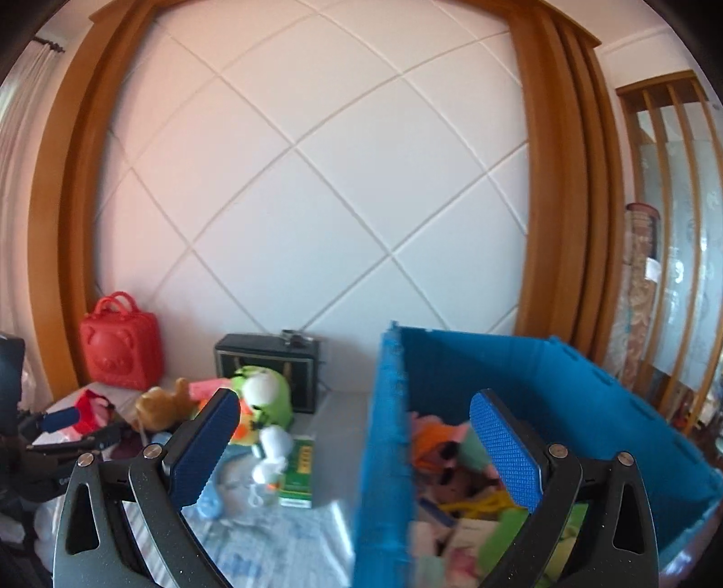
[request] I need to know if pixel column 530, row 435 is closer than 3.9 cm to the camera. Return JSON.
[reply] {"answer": false}
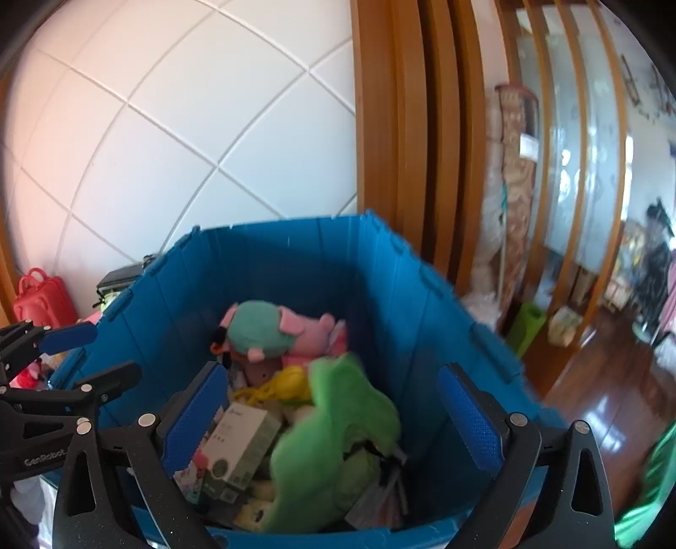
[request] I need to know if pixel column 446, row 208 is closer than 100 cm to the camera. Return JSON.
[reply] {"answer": true}
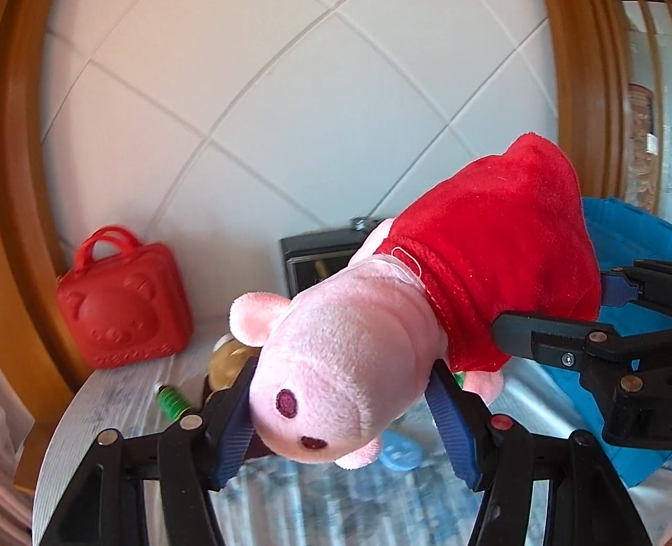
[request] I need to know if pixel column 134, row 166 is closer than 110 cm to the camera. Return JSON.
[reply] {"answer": true}
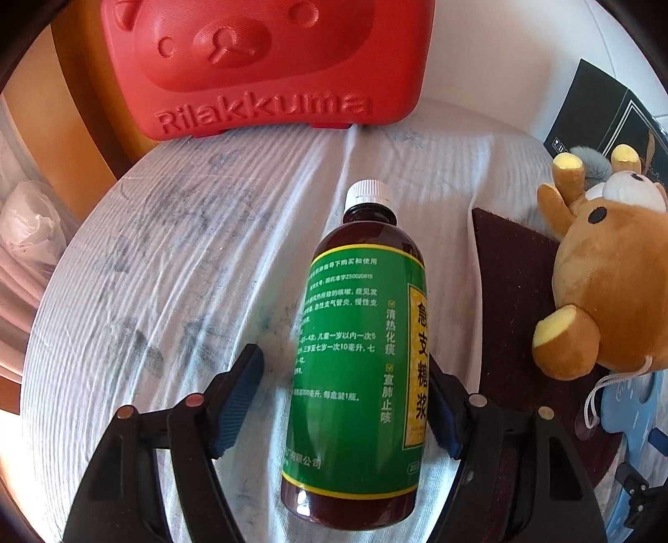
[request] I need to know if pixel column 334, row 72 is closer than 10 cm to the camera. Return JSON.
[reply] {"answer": false}
